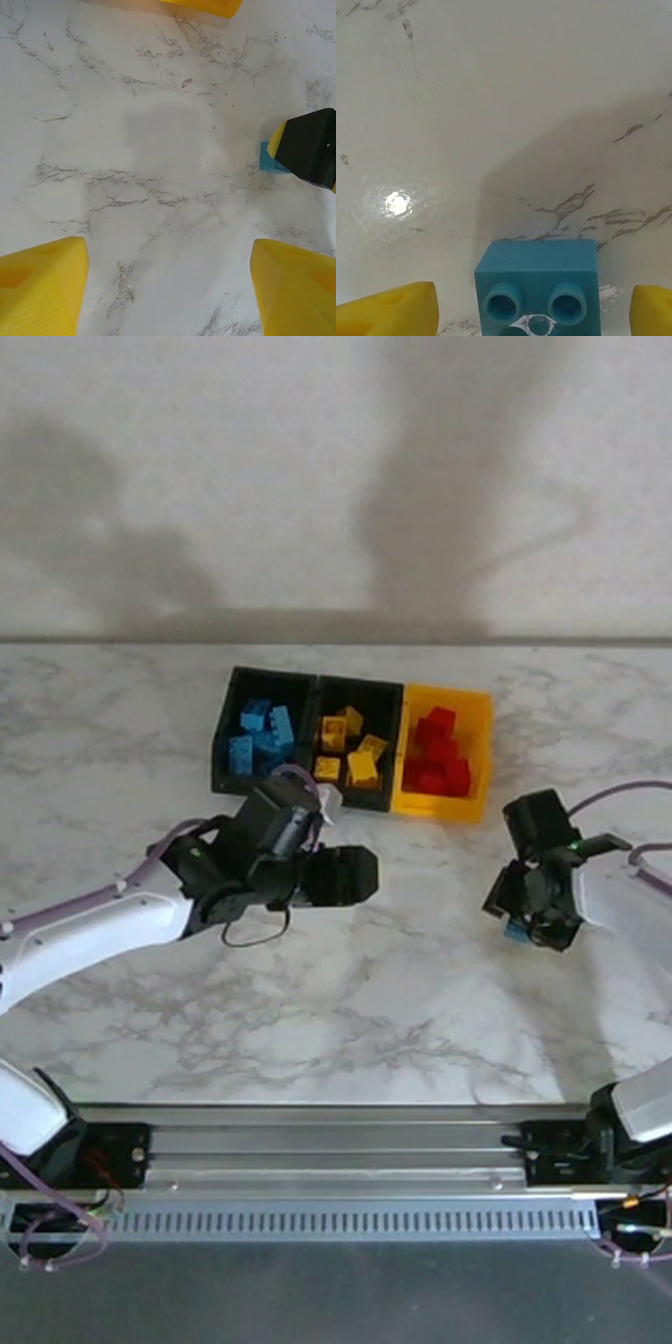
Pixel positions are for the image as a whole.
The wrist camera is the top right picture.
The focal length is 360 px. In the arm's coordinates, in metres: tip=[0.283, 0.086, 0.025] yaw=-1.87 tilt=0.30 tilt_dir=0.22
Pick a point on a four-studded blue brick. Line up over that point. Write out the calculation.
Four-studded blue brick: at (537, 318)
Spot straight below the gripper: (534, 302)
Error right in the image ≈ 0.002 m
Error up in the image ≈ -0.002 m
Image right, in the arm's axes = (cos(yaw), sin(yaw)) = (cos(-1.87), sin(-1.87)) = (-0.295, -0.956)
Image up, in the arm's axes = (-sin(yaw), cos(yaw)) = (0.956, -0.295)
Move = error right × image right + error up × image up = 0.002 × (-0.295, -0.956) + (-0.002) × (0.956, -0.295) = (-0.003, -0.001) m
Target = tip + move = (0.283, 0.086) + (-0.003, -0.001) = (0.280, 0.085) m
Distance to move = √((-0.003)² + (-0.001)²) = 0.003 m
Already lined up (within 0.02 m)? 0.003 < 0.02, so yes
